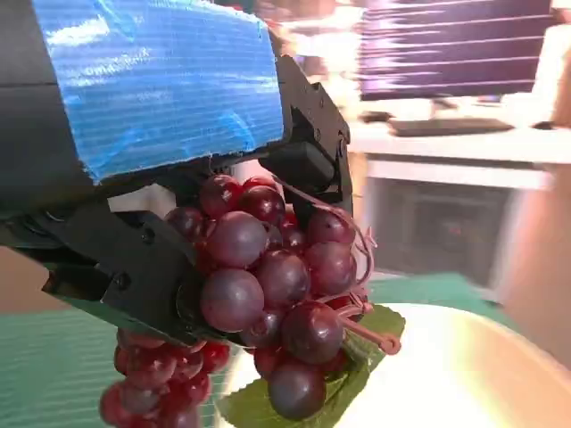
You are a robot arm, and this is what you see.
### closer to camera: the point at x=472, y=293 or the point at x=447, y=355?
point at x=447, y=355

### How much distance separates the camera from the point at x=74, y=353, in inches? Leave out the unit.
13.7

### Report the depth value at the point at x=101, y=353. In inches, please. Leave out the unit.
13.7

